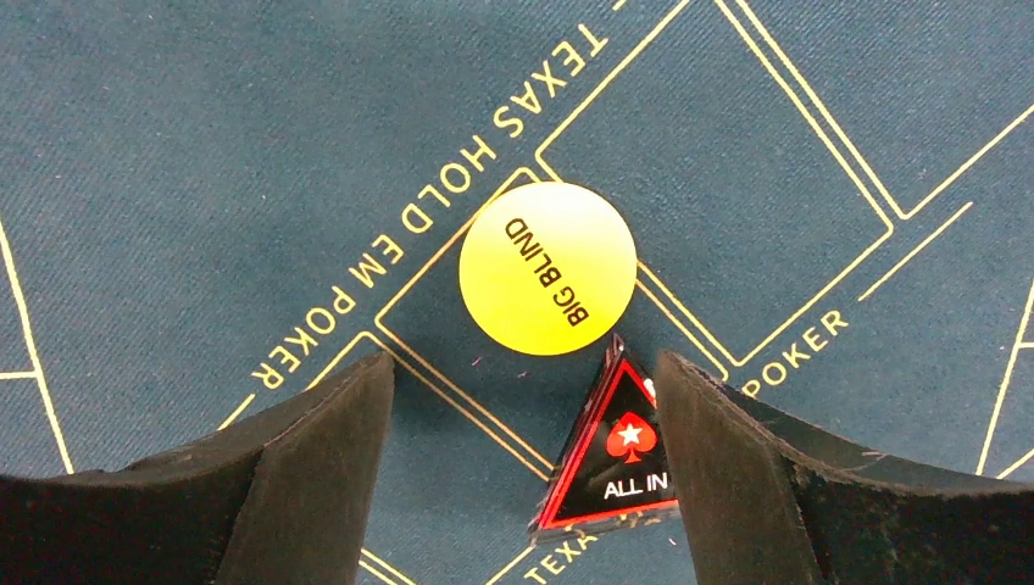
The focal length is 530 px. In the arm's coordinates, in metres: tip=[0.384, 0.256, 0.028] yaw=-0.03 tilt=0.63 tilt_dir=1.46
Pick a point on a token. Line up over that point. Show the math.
Token: pixel (548, 255)
Going straight down, the gripper lands at: (518, 383)
Offset right in the image ≈ 0.007 m
Offset up in the image ≈ 0.038 m
Image right, in the arm's axes = (cos(yaw), sin(yaw)) = (cos(-0.03), sin(-0.03)) = (1.000, -0.030)
Image up, in the arm's axes = (-sin(yaw), cos(yaw)) = (0.030, 1.000)
Move = offset right * image right + offset up * image up = 0.007 * (1.000, -0.030) + 0.038 * (0.030, 1.000) = (0.008, 0.038) m
Target = tip + move = (0.384, 0.256) + (0.008, 0.038) = (0.392, 0.294) m
Length of the move = sqrt(0.008^2 + 0.038^2) = 0.039 m
Lined up before the move (within 0.02 m)? 0.039 >= 0.02, so no
